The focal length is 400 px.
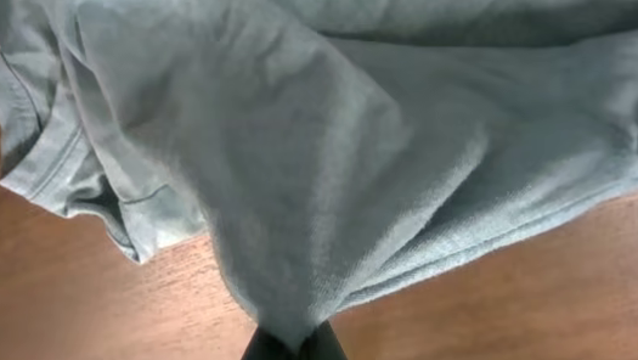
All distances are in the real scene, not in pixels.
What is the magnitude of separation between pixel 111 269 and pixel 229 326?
80mm

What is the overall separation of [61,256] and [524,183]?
0.244 meters

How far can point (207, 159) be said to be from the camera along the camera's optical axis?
5.70 inches

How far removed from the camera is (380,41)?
150mm

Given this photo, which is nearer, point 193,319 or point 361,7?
point 361,7

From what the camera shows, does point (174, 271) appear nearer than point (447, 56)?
No

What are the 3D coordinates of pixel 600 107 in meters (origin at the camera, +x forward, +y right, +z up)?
(0.146, 0.101, 0.026)

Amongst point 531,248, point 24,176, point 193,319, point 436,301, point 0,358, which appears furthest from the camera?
point 0,358

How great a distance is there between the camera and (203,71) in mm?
150

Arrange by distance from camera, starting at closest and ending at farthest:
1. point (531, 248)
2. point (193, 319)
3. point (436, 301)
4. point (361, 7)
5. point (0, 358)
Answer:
point (361, 7), point (531, 248), point (436, 301), point (193, 319), point (0, 358)

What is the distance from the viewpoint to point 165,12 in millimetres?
143

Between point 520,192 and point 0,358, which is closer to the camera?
point 520,192

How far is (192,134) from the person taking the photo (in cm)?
14.7

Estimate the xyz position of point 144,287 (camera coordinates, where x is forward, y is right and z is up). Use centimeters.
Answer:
(23.4, -10.7, -6.5)

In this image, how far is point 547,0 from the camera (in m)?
0.139

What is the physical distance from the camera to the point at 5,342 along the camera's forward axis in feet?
0.913

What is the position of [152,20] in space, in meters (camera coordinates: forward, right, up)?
(0.144, -0.062, 0.060)

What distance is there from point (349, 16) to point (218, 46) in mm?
50

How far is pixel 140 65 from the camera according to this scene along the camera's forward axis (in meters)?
0.149

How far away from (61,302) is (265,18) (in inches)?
9.03

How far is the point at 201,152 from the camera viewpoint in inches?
5.74

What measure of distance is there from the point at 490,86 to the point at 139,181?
14.3 centimetres

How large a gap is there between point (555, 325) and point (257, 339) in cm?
21.6
